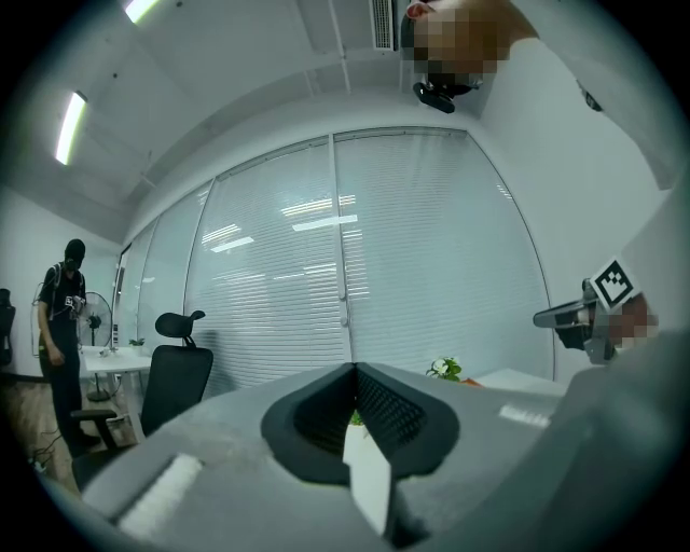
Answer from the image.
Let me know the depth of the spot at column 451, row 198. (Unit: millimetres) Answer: That's 728 mm.
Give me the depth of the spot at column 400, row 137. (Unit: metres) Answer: 0.877 m from the camera.
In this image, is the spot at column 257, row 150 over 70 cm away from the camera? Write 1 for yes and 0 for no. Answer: 1
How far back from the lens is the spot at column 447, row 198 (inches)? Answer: I'd estimate 28.8 in.
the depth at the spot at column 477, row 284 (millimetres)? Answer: About 625 mm.
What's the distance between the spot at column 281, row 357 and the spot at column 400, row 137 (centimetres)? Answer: 149.0 cm or so.
